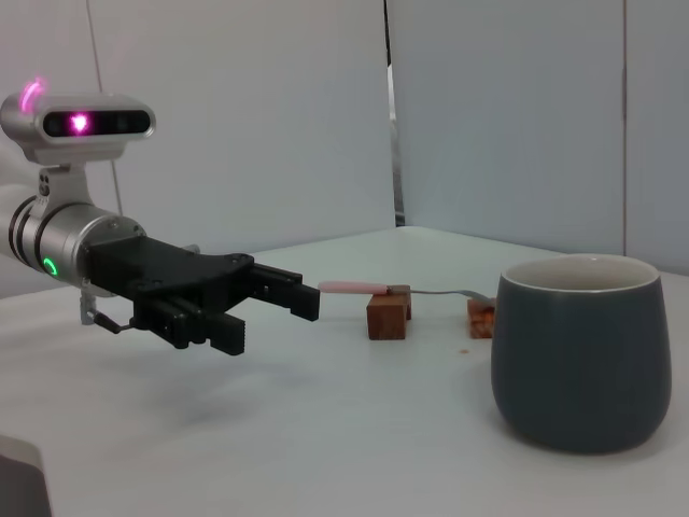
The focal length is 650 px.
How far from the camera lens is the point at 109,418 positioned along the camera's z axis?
16.74 inches

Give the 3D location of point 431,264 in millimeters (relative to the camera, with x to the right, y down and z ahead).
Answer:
(95, 5, 774)

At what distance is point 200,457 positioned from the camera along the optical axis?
366mm

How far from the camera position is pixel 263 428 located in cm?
39.3

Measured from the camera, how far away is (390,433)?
375mm

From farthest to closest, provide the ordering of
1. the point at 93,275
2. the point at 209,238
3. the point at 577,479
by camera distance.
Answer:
the point at 209,238
the point at 93,275
the point at 577,479

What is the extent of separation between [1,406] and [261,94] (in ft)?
1.82

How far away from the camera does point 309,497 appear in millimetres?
319

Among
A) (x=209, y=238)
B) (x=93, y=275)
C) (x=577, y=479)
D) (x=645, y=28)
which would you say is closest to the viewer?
(x=577, y=479)

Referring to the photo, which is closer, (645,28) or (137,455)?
(137,455)

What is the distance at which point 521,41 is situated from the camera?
758 mm

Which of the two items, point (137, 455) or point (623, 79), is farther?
point (623, 79)

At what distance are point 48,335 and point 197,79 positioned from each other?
0.39 metres

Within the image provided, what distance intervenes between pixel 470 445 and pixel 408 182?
0.69m

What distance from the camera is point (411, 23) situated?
91.4cm

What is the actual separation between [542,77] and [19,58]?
60.0 centimetres

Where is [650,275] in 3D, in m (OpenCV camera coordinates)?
(0.154, 0.008, 0.339)

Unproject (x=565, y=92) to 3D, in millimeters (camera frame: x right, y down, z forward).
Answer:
(235, -184, 721)

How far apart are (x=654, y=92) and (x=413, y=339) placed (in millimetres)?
348

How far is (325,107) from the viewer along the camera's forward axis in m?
0.93

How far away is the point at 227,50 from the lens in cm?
85.8

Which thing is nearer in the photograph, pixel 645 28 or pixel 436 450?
pixel 436 450

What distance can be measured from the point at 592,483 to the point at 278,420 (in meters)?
0.18
